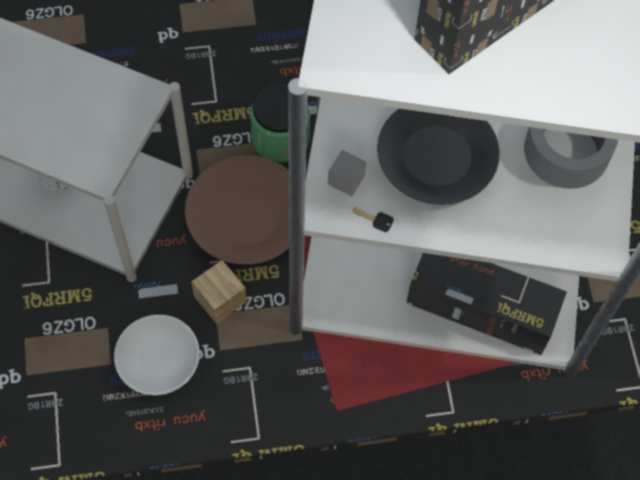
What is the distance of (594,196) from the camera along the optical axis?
1.524 meters

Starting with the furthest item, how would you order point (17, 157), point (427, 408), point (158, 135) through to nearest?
point (158, 135) → point (427, 408) → point (17, 157)

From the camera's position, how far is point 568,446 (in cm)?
268.3

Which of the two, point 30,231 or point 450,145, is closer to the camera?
point 450,145

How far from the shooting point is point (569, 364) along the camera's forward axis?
174.7 cm

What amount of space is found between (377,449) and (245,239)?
965 millimetres

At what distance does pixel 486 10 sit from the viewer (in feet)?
3.793

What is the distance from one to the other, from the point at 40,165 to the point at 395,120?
1.530 feet

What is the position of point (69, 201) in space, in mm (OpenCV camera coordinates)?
(-376, -58, 1865)

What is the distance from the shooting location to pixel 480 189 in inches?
59.21

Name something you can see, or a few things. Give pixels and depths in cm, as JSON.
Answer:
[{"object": "block", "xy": [347, 173], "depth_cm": 149.1}, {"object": "plate", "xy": [437, 155], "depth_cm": 153.9}]

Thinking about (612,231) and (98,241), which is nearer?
(612,231)

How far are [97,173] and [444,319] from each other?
541 mm

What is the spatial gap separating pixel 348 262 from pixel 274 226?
4.97 inches

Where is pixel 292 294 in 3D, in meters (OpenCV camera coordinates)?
(-0.037, 0.073, 1.661)

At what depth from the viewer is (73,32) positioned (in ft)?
6.587

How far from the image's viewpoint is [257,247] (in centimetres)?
184.1

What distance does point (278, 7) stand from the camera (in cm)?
203.7
